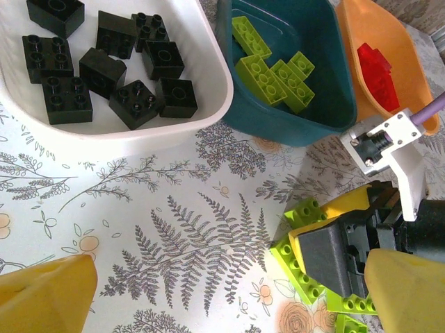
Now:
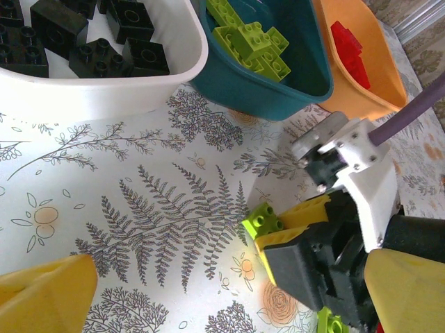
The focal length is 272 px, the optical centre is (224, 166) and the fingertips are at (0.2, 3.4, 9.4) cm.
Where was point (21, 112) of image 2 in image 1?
[70, 153]
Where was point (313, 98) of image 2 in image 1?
[334, 129]
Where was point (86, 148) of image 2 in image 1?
[122, 181]
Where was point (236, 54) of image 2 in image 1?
[260, 83]
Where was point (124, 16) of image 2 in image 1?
[157, 57]
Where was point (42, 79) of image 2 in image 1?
[89, 136]
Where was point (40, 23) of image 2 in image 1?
[86, 71]
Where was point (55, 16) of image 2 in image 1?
[99, 67]
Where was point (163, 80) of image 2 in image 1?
[191, 126]
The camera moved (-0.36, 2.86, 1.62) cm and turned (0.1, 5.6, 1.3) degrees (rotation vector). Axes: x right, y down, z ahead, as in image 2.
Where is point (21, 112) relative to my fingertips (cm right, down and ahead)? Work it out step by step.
Same point in image 1: (70, 153)
Lens distortion: small
Corrected for the turn = (70, 153) rotated by (-0.1, -5.6, -1.3) degrees = (32, 157)
Parallax in y = 157 − 112 = 45 px
Pixels from centre = 157 − 166 = -9 px
Depth = (focal length × move down − pixels from centre × move ahead) / parallax = (272 × 2.86 − (-9) × 1.62) / 45 = (777.92 − (-14.58)) / 45 = 792.5 / 45 = 17.6 cm
Right of the camera ≈ -13.3 cm
Down from the camera ≈ -3.6 cm
Offset = (right, down, depth) − fingertips = (-13.3, -3.6, 17.6) − (0.2, 3.4, 9.4) = (-13.5, -7.0, 8.2) cm
Between the fingers? no
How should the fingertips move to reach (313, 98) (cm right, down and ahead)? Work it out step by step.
Same point in image 1: (334, 129)
Lens distortion: small
Corrected for the turn = (334, 129) rotated by (-0.1, -5.6, -1.3) degrees = (303, 129)
Parallax in y = 129 − 98 = 31 px
Pixels from centre = 129 − 166 = -37 px
Depth = (focal length × move down − pixels from centre × move ahead) / parallax = (272 × 2.86 − (-37) × 1.62) / 31 = (777.92 − (-59.94)) / 31 = 837.86 / 31 = 27.0 cm
Right of the camera ≈ 8.8 cm
Down from the camera ≈ -6.9 cm
Offset = (right, down, depth) − fingertips = (8.8, -6.9, 27.0) − (0.2, 3.4, 9.4) = (8.6, -10.3, 17.6) cm
Between the fingers? no
